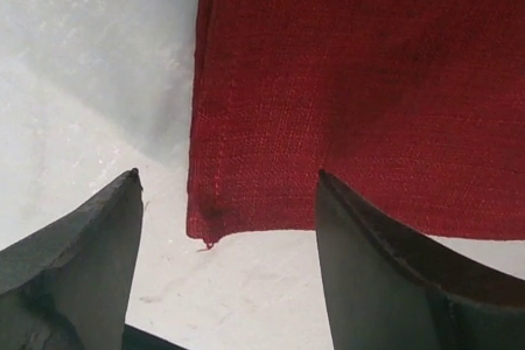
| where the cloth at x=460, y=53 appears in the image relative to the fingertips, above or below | above |
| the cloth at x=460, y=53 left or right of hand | right |
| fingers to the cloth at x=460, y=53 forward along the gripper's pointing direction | 1.8 centimeters |
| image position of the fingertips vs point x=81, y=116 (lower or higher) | lower |
